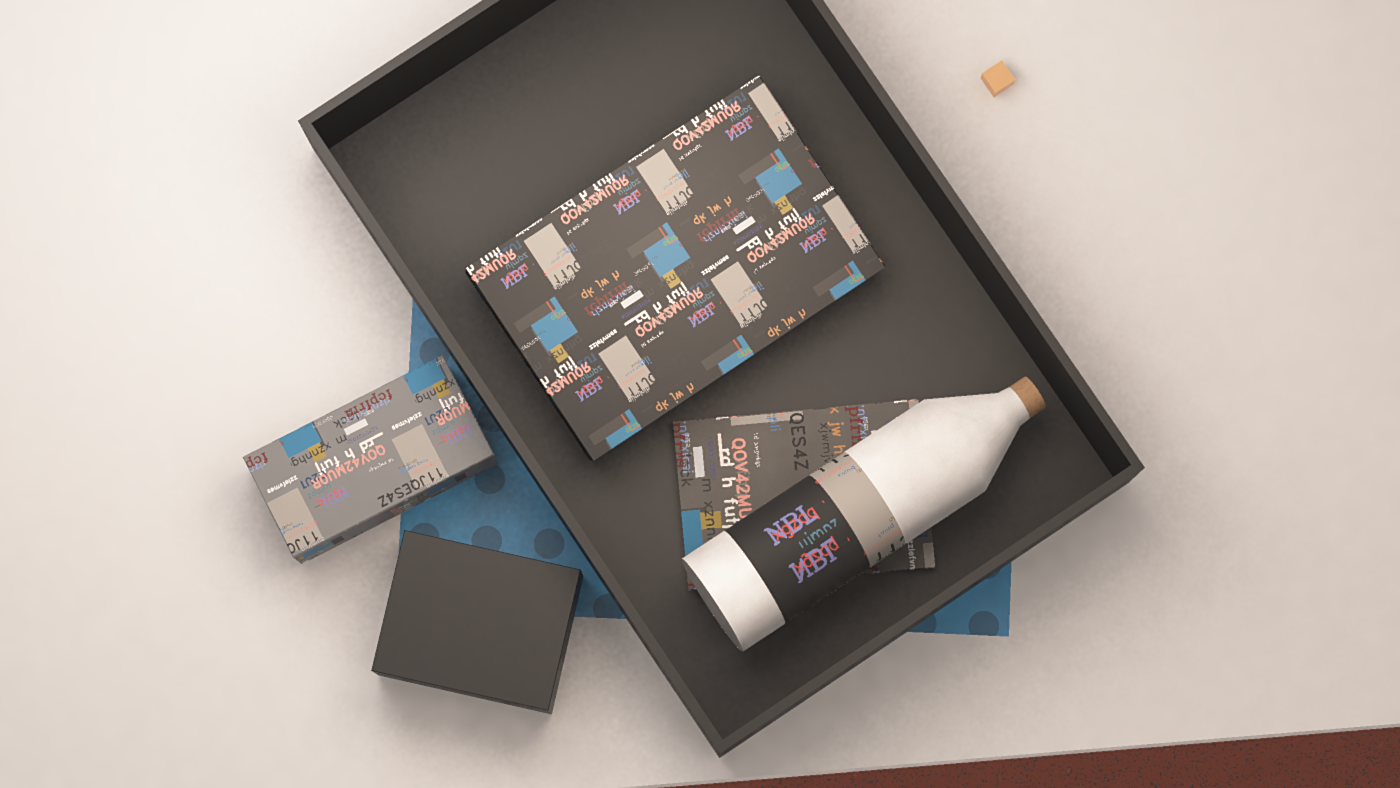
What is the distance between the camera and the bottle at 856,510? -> 2.97 meters
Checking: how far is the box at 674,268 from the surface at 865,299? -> 0.17 meters
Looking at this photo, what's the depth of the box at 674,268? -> 3.03 meters
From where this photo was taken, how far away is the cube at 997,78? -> 3.10 meters
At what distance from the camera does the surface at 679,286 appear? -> 3.03 meters
